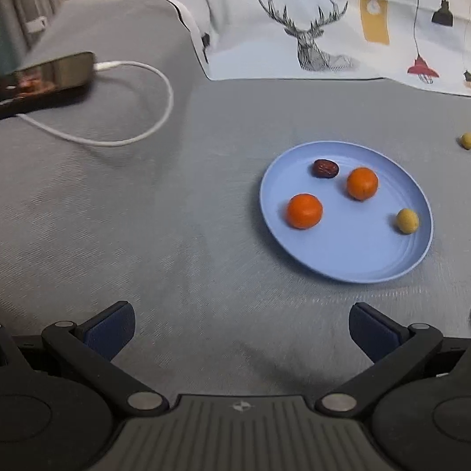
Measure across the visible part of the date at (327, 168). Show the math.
True size ≈ 3.5 cm
Edge pixels: (311, 167), (339, 169)
Size in the image = √((339 − 311)² + (169 − 167)²) = 28 px
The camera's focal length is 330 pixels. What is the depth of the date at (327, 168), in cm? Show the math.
Depth = focal length × true size ÷ size in the image = 330 × 3.5 ÷ 28 = 41.2 cm
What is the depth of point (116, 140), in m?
0.257
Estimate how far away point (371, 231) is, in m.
0.350
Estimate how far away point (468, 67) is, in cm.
57.6
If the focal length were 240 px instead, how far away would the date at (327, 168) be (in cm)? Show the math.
Depth = focal length × true size ÷ size in the image = 240 × 3.5 ÷ 28 = 30.0 cm
